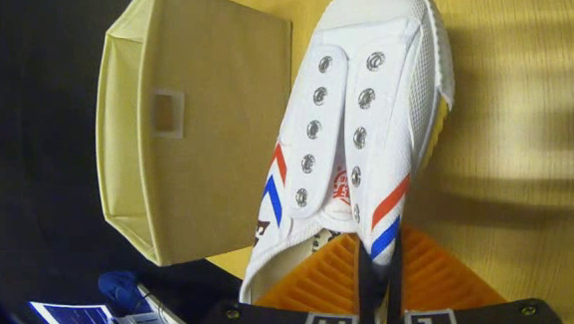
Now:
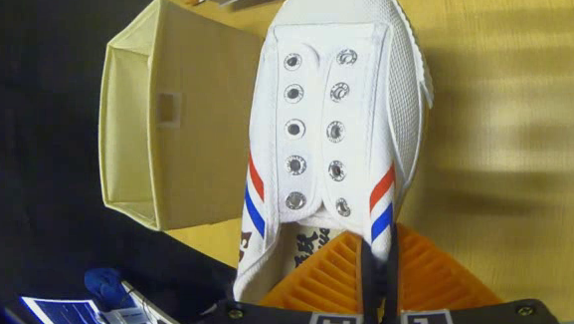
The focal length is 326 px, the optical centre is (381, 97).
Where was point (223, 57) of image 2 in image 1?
[241, 46]
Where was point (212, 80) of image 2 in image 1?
[225, 73]
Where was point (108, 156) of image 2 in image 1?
[108, 164]
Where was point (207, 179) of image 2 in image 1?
[220, 200]
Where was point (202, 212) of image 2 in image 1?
[215, 241]
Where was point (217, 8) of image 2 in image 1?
out of view
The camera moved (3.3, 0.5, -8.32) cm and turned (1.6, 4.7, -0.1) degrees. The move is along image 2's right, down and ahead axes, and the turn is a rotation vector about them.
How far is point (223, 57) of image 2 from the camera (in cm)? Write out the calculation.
In image 1: (241, 46)
Lens distortion: too large to triangulate
Depth ≈ 36.8 cm
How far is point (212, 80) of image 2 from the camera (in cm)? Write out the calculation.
In image 1: (225, 73)
Lens distortion: too large to triangulate
Depth ≈ 34.7 cm
